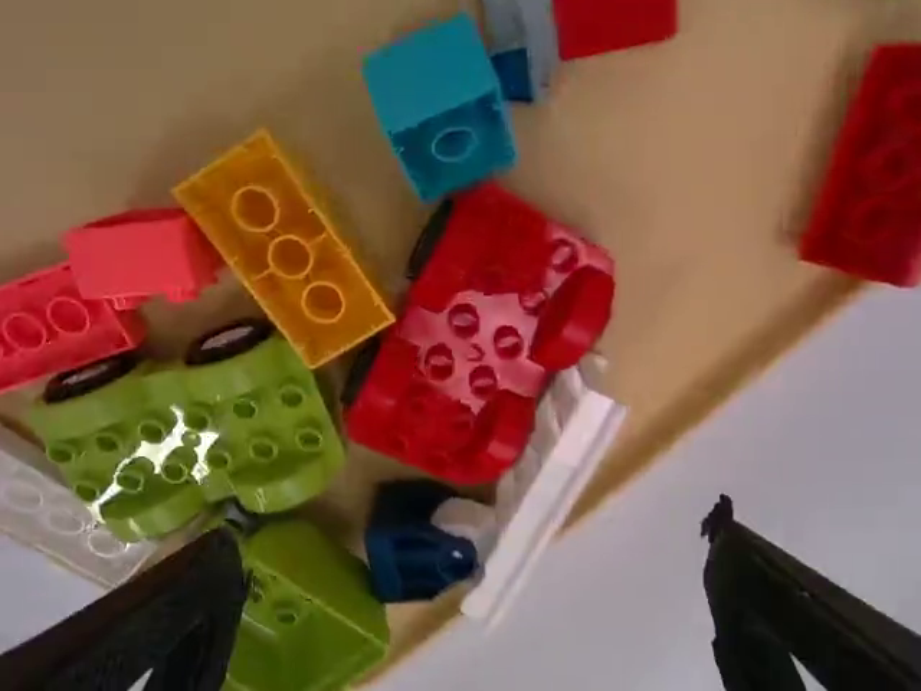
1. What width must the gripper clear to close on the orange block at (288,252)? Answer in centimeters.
3.3 cm
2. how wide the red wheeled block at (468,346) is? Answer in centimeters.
5.3 cm
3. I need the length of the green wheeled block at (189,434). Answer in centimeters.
9.4 cm
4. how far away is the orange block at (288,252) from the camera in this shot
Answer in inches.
6.5 in
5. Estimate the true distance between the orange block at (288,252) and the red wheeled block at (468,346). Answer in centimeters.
6.1 cm
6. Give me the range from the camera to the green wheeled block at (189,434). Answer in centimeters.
18.5 cm
